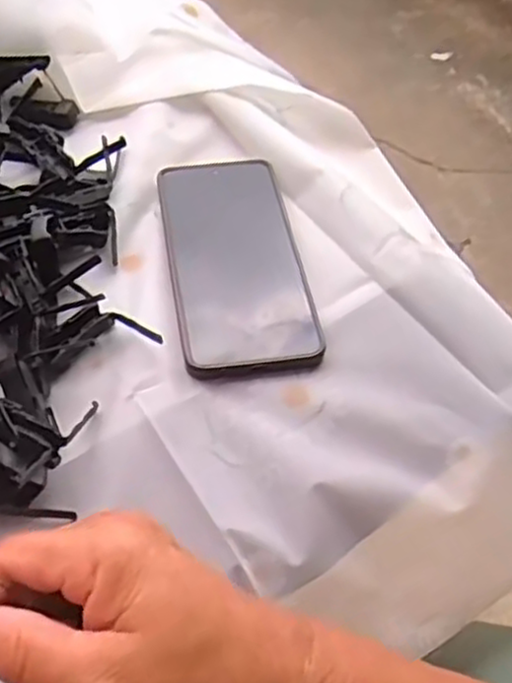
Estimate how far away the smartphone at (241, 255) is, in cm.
44.1
